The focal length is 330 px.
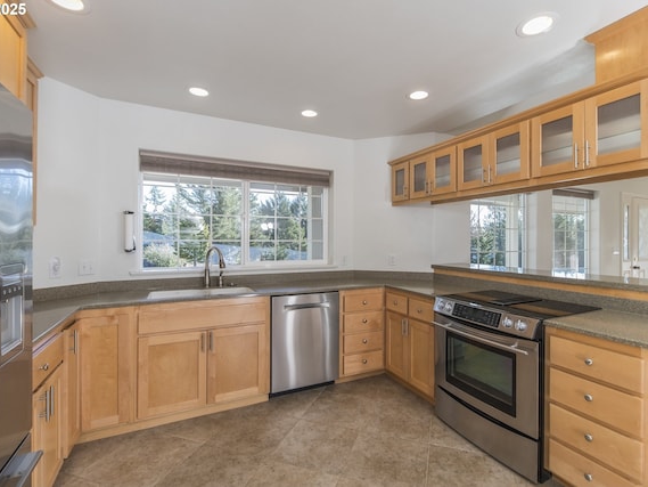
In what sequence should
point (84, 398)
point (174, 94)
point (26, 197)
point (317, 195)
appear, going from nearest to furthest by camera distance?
point (26, 197)
point (84, 398)
point (174, 94)
point (317, 195)

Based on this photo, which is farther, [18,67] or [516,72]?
[516,72]

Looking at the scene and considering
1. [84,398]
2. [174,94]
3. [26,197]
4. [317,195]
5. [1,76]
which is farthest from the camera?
[317,195]

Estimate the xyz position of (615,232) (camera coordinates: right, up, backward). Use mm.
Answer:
(4579, 178, -5021)

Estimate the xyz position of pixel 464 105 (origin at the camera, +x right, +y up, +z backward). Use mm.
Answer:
(1196, 1170, -2779)

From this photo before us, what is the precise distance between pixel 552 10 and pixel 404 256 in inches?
93.2

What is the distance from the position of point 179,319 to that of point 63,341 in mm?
659

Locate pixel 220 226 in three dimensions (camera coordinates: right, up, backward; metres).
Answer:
(-1.00, 0.17, -3.29)

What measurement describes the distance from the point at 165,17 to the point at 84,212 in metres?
1.65

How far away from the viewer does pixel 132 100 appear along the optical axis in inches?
111

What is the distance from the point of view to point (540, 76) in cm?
225

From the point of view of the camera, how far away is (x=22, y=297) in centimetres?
113

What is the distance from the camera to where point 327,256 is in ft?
12.3

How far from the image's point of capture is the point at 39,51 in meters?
2.11

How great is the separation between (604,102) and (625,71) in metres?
0.18

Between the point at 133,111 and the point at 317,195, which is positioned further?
the point at 317,195

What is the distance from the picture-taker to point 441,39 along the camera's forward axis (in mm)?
1885

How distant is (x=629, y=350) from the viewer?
1.38 m

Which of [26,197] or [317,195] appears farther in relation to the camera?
[317,195]

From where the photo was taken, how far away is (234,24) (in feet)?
5.93

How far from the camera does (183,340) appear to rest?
96.1 inches

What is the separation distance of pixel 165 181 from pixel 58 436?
2.03 metres

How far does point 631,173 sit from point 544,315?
917 millimetres
